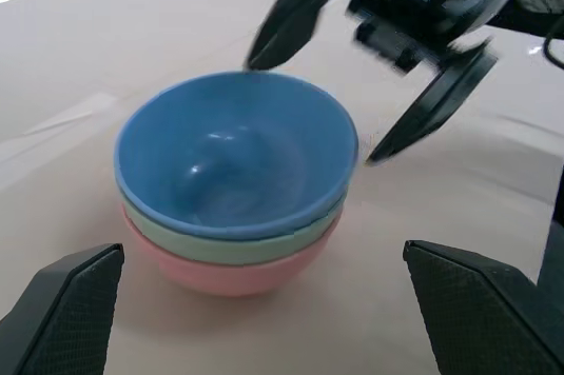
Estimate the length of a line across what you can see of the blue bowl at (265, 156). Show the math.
Actual size ≈ 12.6 cm
Edge pixels: (115, 156), (356, 156)
Size in pixels = 356 - 115 = 241 px
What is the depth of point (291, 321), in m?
0.240
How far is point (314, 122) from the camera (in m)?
0.251
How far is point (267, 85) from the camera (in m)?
0.262
